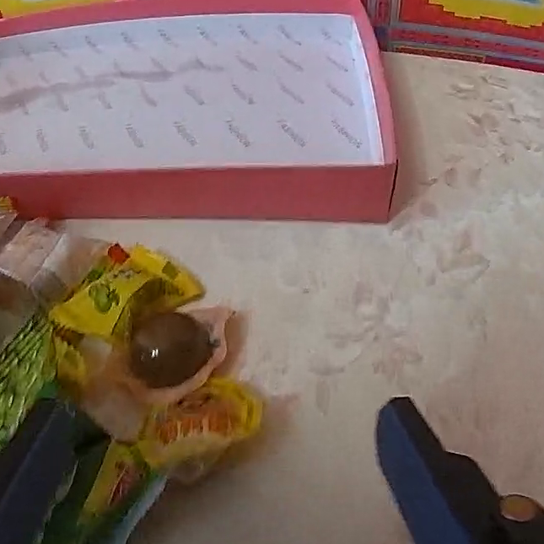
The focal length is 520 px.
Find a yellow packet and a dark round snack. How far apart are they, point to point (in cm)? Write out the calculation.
Yellow packet: at (142, 282), depth: about 17.7 cm
Dark round snack: at (171, 347), depth: about 16.3 cm
Offset across the image: about 2.3 cm
Depth offset = 17.7 - 16.3 = 1.4 cm
Straight-line distance = sqrt(offset across the image^2 + depth offset^2) = sqrt(2.3^2 + 1.4^2) = 2.7 cm
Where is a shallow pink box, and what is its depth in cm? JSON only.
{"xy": [213, 104], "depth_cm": 26.9}
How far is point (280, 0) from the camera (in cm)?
29.7
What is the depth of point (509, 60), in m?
0.29
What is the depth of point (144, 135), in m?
0.26
